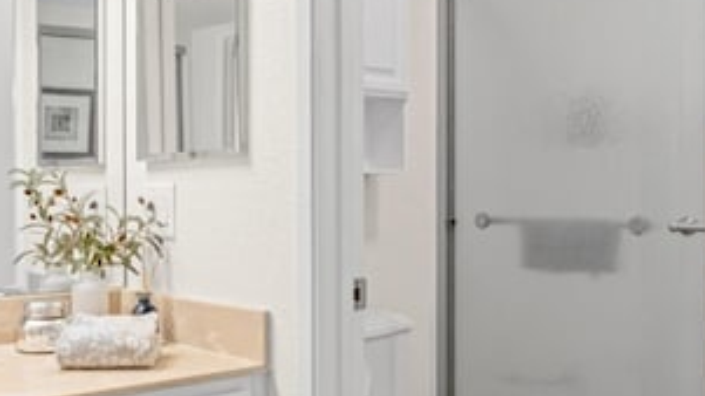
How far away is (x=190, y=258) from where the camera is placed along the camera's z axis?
194cm

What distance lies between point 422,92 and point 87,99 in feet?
3.79

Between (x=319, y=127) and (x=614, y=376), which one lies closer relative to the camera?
(x=319, y=127)

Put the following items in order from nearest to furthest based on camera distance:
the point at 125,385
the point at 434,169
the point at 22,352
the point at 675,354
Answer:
the point at 125,385, the point at 22,352, the point at 675,354, the point at 434,169

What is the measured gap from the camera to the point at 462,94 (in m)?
2.85

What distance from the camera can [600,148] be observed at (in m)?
2.54

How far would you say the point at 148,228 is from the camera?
2.03 m

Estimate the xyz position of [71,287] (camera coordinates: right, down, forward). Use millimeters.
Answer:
(-675, 214, 2052)

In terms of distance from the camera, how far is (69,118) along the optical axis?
211 centimetres

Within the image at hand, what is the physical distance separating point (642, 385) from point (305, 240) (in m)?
1.23

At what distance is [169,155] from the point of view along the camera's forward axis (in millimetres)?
1991

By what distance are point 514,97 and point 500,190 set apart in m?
0.29

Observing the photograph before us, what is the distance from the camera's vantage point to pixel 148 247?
6.65 ft

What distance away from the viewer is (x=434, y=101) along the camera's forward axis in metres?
2.90

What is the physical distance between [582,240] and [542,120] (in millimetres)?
375

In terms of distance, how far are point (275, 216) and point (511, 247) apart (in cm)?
118

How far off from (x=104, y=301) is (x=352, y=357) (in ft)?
2.06

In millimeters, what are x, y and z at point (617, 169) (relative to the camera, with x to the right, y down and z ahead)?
(733, -78, 2502)

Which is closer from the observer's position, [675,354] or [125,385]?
[125,385]

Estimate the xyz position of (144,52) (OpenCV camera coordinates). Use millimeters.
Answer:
(-499, -346, 2054)

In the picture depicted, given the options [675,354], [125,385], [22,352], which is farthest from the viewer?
[675,354]

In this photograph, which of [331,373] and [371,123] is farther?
[371,123]

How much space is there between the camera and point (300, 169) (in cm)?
170
